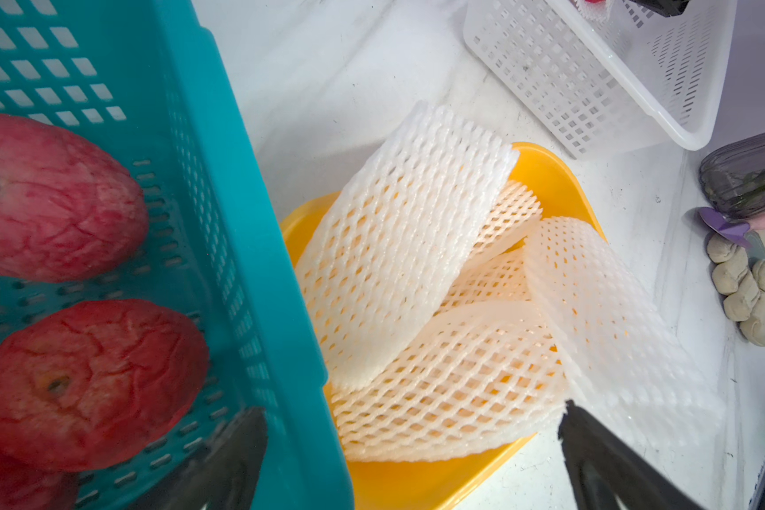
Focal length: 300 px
Pulling the teal basket seen at (x=239, y=223) to centre it in the picture: is the trailing edge its right or left side?
Left
Seen through the back of a slide of this image, which side holds the teal basket seen at (x=239, y=223), left or right?
Right
